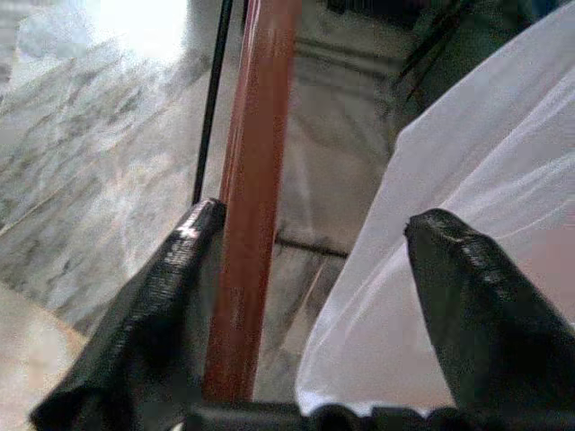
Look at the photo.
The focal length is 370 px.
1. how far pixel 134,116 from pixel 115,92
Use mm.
100
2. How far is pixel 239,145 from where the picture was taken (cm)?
10.1
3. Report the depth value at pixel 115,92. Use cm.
99.6
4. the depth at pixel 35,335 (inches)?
25.8
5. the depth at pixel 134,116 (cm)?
96.8
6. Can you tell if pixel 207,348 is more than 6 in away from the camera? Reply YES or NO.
NO.
